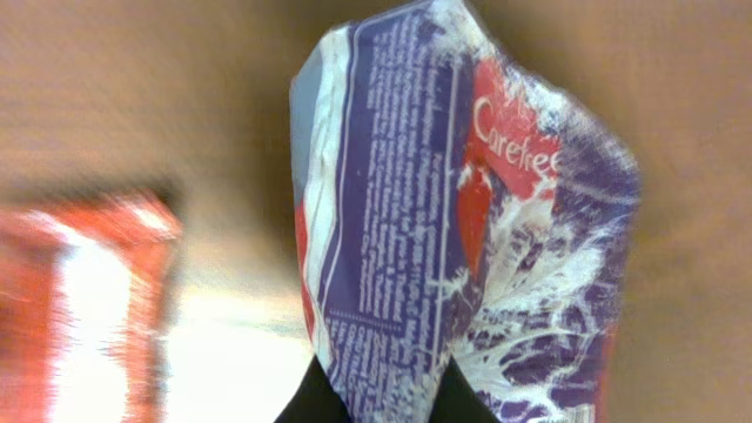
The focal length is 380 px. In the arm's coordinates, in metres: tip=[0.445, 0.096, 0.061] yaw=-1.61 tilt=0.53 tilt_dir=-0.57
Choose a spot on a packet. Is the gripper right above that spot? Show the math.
Packet: pixel (85, 248)
Where the gripper would land: (325, 295)
Gap right in the image ≈ -0.088 m
Gap up in the image ≈ 0.022 m
Image right, in the arm's axes = (cos(yaw), sin(yaw)) = (cos(-1.61), sin(-1.61)) = (-0.039, -0.999)
Image up, in the arm's axes = (-sin(yaw), cos(yaw)) = (0.999, -0.039)
Move = gap right × image right + gap up × image up = -0.088 × (-0.039, -0.999) + 0.022 × (0.999, -0.039) = (0.025, 0.087) m
Target = tip + move = (0.445, 0.096) + (0.025, 0.087) = (0.470, 0.183) m
Distance to move = √(0.025² + 0.087²) = 0.091 m
Lined up (within 0.02 m)? 0.091 ≥ 0.02, so no
